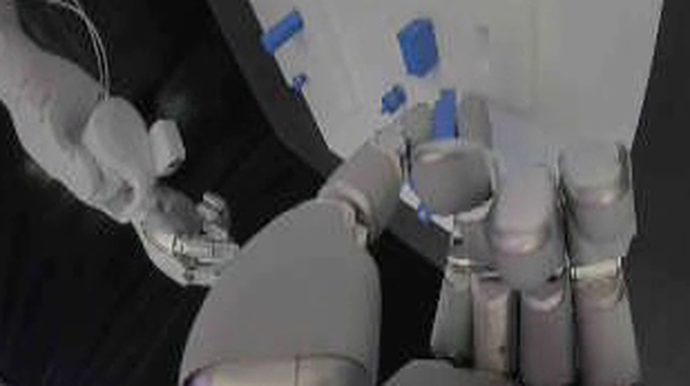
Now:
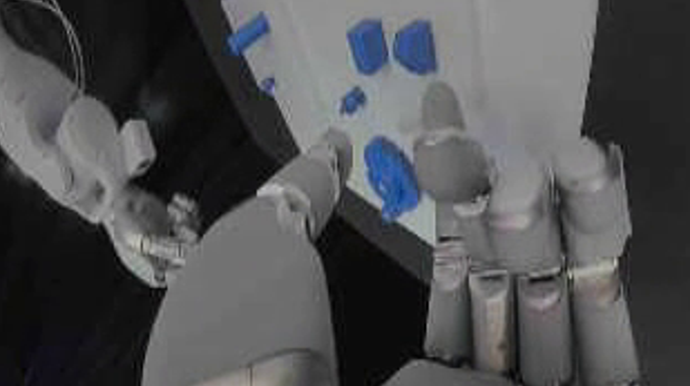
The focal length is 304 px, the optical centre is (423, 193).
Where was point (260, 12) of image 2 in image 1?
[294, 10]
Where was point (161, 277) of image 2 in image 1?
[190, 276]
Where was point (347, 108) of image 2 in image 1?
[388, 108]
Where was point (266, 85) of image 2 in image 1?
[297, 84]
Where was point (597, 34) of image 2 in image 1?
[656, 44]
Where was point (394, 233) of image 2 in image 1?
[430, 233]
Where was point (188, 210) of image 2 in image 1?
[219, 210]
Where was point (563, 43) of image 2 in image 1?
[624, 51]
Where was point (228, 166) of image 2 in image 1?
[251, 164]
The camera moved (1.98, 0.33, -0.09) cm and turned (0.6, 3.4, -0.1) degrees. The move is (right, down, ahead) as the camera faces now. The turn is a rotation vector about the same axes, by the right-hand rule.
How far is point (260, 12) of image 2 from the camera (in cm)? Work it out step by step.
Same point in image 1: (294, 10)
Lens distortion: too large to triangulate
Depth ≈ 23.3 cm
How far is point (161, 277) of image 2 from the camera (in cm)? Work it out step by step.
Same point in image 1: (190, 276)
Lens distortion: too large to triangulate
Depth ≈ 29.6 cm
